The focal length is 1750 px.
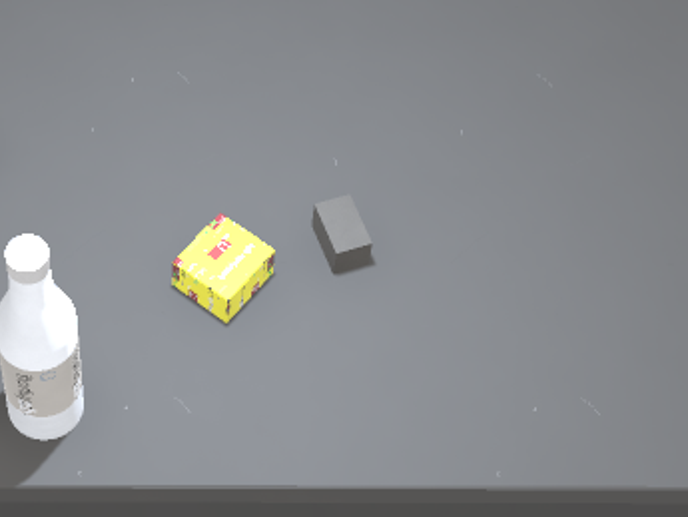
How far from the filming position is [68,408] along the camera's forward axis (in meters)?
1.340

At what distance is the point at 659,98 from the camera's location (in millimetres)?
1592

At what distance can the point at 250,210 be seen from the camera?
4.899ft

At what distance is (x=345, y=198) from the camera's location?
57.78 inches

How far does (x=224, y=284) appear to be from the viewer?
1.410m

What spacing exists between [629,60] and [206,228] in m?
0.439

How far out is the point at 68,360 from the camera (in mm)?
1281

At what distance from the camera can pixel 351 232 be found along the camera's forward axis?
145.1 centimetres

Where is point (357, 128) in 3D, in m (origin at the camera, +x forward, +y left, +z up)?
(1.547, -0.012, 0.114)

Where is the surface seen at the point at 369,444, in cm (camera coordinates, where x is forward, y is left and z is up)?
(139.0, -2.0, -14.5)

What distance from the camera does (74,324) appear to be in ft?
4.145

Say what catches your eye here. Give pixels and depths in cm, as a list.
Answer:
- bottle [38, 344]: 124.3 cm
- block [342, 234]: 144.9 cm
